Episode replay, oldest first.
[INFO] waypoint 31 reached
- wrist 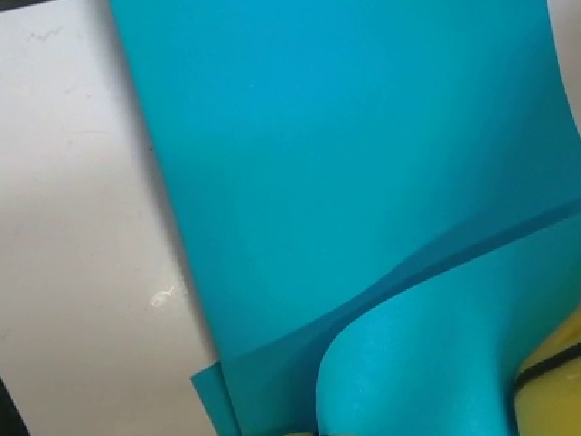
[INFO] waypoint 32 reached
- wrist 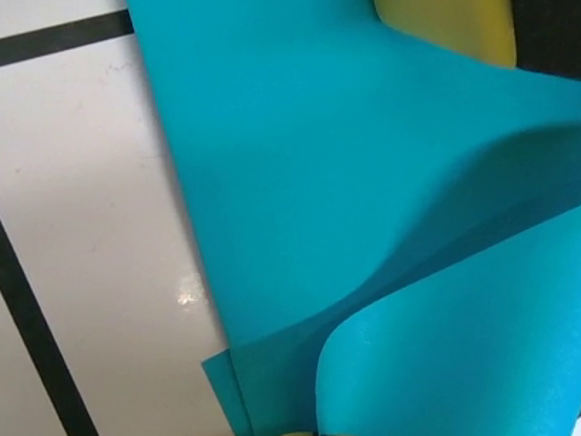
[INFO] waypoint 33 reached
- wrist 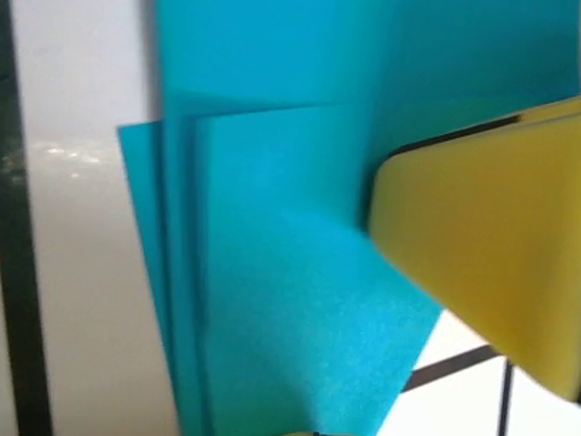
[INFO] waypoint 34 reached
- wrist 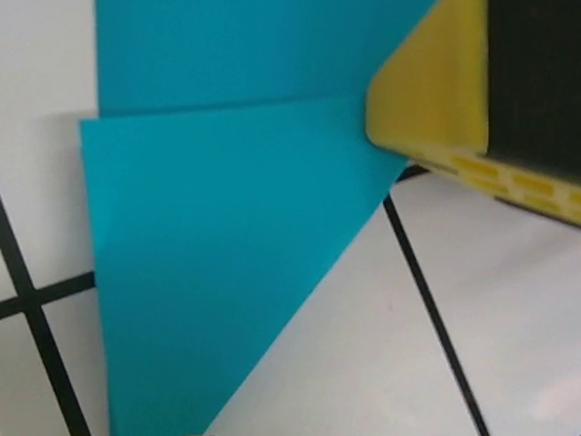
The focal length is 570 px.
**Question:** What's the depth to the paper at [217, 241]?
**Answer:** 13.5 cm

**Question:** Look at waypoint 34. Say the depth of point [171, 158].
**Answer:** 13.7 cm

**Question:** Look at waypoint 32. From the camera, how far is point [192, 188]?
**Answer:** 9.3 cm

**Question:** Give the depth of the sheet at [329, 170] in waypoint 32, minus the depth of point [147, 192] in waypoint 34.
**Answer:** -3.5 cm

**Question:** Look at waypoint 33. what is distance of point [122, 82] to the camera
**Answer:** 6.8 cm

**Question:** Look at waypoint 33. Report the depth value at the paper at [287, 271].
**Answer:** 8.6 cm

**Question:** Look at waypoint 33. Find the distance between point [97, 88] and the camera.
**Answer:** 6.7 cm

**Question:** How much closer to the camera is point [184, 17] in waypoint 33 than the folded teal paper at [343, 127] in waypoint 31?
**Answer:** 3.1 cm

